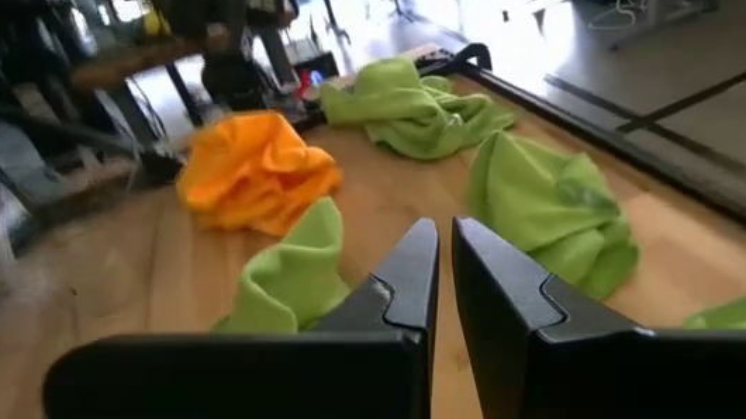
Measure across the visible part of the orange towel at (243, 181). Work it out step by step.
True size: about 16.2 cm
Edge pixels: (200, 221), (296, 134)
Apparent size = sqrt((296 - 200)^2 + (221 - 134)^2) = 130 px
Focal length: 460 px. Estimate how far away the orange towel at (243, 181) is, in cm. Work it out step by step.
Distance = focal length * true size / apparent size = 460 * 16.2 / 130 = 57.3 cm
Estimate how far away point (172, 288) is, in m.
0.508
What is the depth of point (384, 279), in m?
0.072
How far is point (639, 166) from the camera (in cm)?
49.7
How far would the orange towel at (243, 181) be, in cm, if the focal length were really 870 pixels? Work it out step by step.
Distance = focal length * true size / apparent size = 870 * 16.2 / 130 = 108.4 cm
